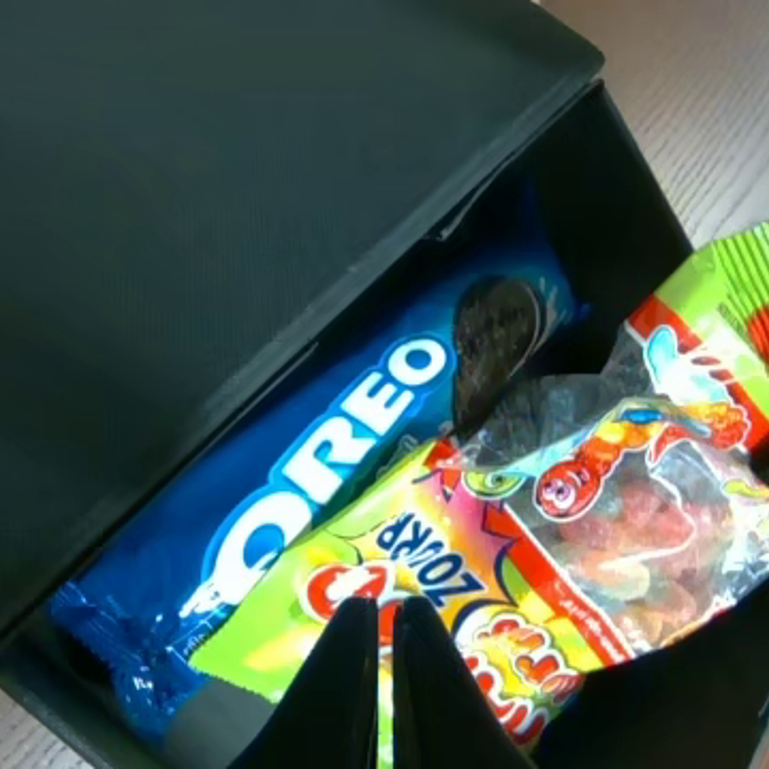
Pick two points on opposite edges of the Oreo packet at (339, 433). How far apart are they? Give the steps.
Real size ~ 16.9 cm
Edge pixels: (107, 666), (541, 232)
Size in pixels = sqrt((541 - 107)**2 + (666 - 232)**2) = 614 px
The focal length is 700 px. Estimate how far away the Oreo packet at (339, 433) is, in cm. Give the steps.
Depth = focal length * real size / size in pixels = 700 * 16.9 / 614 = 19.3 cm
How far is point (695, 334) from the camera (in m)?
0.149
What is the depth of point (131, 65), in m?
0.151
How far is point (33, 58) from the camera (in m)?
0.147
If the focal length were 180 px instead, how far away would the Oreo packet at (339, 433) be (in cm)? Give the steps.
Depth = focal length * real size / size in pixels = 180 * 16.9 / 614 = 5.0 cm
